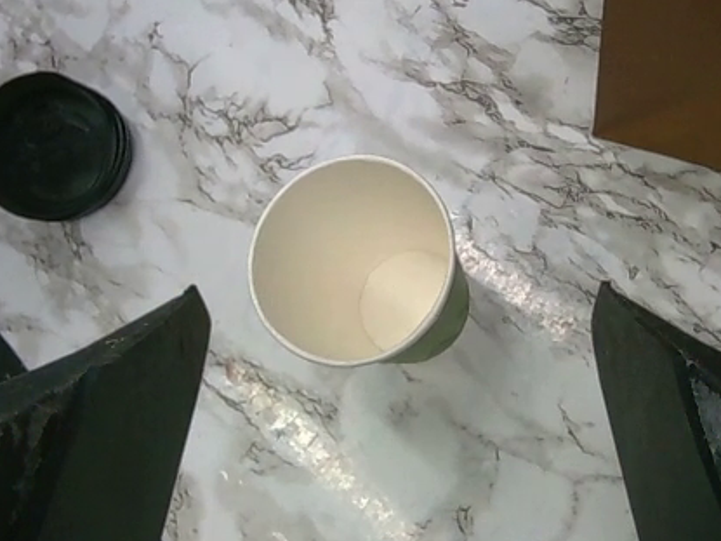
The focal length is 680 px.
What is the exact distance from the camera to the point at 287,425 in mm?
388

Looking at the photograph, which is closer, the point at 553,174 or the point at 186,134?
the point at 553,174

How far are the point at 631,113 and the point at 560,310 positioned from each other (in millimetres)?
108

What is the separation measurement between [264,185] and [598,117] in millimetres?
204

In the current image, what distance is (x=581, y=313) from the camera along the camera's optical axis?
349mm

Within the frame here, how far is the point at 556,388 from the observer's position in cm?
34.4

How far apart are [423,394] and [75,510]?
0.278 m

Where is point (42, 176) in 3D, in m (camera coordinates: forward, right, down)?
(0.454, -0.204, -0.061)

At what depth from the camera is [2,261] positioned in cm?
48.1

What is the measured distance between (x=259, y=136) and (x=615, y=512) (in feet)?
0.974

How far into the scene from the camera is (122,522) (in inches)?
4.52

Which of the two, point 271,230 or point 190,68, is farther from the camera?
point 190,68

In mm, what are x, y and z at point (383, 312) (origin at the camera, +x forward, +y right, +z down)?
(380, 13, 23)

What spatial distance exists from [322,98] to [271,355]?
162 mm

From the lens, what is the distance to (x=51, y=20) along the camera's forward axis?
524 millimetres

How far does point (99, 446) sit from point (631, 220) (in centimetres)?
30.9

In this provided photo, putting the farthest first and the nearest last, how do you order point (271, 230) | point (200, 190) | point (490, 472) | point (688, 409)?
point (200, 190) → point (490, 472) → point (271, 230) → point (688, 409)

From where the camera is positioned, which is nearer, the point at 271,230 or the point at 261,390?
the point at 271,230

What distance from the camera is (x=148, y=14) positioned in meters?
0.494

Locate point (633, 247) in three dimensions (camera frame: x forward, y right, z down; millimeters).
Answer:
(347, 143, -12)

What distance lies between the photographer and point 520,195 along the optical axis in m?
0.374

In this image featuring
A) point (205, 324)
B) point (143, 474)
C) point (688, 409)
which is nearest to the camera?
point (688, 409)

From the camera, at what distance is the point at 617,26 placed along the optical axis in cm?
25.8
